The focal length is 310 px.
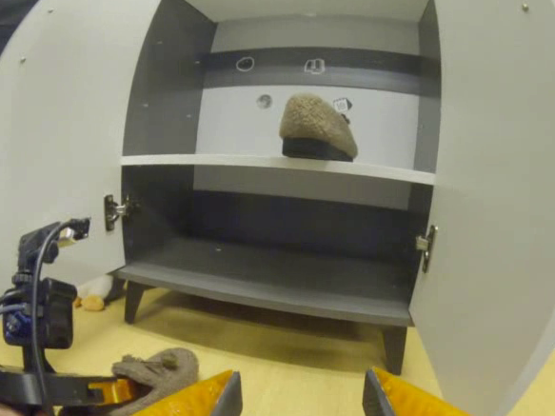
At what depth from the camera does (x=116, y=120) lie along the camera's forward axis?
0.423 metres

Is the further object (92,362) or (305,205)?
(305,205)

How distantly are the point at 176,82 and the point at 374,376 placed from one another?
65.6 cm

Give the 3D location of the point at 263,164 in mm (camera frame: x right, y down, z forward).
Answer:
(-18, -62, 373)

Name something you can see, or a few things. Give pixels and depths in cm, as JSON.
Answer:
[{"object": "open cabinet", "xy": [273, 279], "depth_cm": 44.4}]

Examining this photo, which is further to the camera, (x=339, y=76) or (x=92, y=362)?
(x=339, y=76)

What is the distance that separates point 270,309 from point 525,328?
501 millimetres

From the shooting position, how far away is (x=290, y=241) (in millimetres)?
664

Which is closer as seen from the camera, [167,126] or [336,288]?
[336,288]

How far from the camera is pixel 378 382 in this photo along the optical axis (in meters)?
0.112

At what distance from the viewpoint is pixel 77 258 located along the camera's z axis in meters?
0.365

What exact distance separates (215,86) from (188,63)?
0.104m

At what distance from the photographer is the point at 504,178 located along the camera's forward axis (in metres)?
0.163

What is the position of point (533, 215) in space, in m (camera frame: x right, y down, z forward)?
(0.139, -0.003, 0.125)

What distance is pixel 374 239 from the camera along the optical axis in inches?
24.25

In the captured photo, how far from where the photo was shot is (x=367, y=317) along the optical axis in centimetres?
33.4

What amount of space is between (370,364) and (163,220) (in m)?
0.488

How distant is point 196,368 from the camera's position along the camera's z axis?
31.2cm
